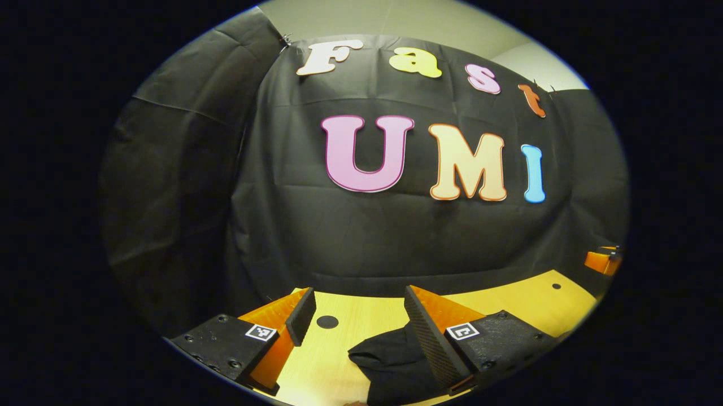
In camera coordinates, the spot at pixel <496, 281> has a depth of 0.569 meters.
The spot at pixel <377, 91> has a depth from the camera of 0.511 meters.
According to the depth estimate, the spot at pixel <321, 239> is 0.590 meters from the camera.
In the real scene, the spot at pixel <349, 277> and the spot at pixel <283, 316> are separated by 0.572 meters, point to point.
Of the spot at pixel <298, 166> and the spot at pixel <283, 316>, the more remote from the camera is the spot at pixel <298, 166>.
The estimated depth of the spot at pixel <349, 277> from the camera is 0.603 meters.
